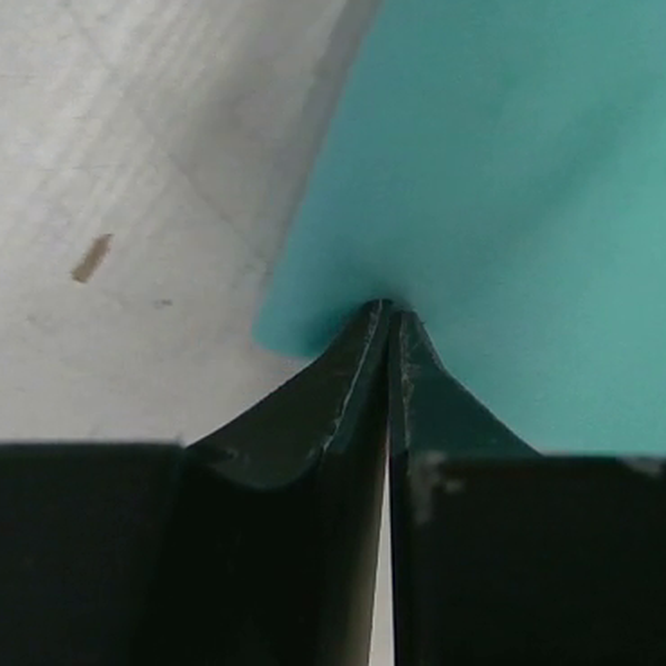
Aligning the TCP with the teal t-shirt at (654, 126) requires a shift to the right.
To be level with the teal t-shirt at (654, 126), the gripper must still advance 3.6 cm.
